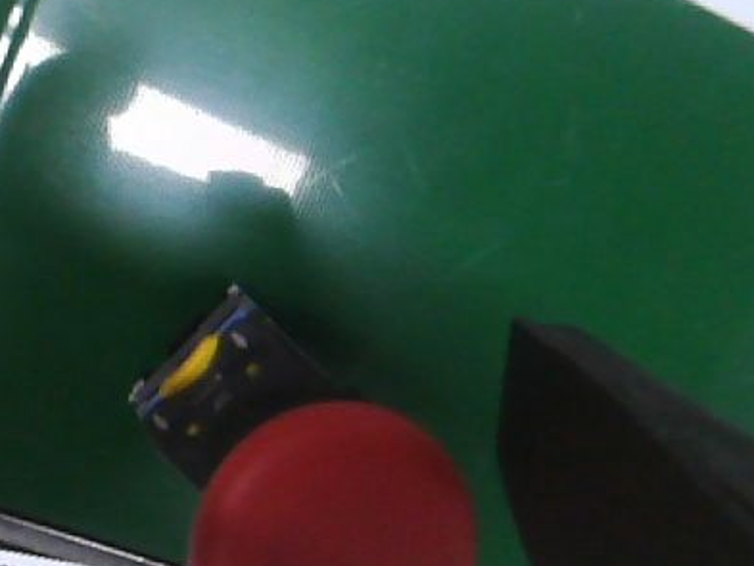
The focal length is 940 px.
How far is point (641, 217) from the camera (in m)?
0.208
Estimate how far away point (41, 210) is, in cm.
18.5
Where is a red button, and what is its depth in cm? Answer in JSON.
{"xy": [334, 542], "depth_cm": 11.6}
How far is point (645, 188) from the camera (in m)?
0.207
